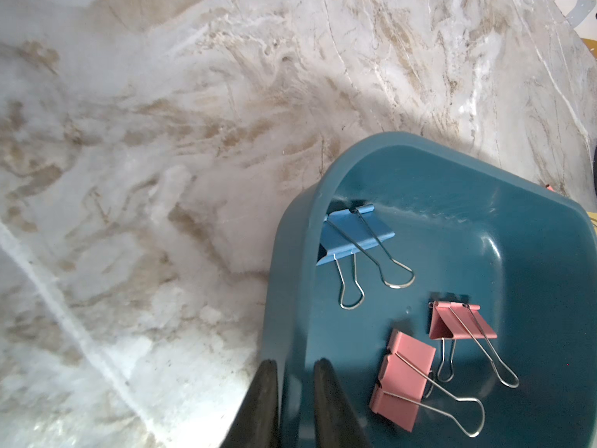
Query: Q: lateral offset of the dark teal storage box near (532, 225) from the end effector's fingertips. [meters] Roughly is fine.
Result: Right by 0.18 meters.
Query: Should the hand be moved left or right to match up with the blue binder clip near (340, 239)?
Result: Right.
Query: how far in front of the tool tip is the blue binder clip near (340, 239), along the approach
[meters] Roughly is fine.
Result: 0.07 meters.
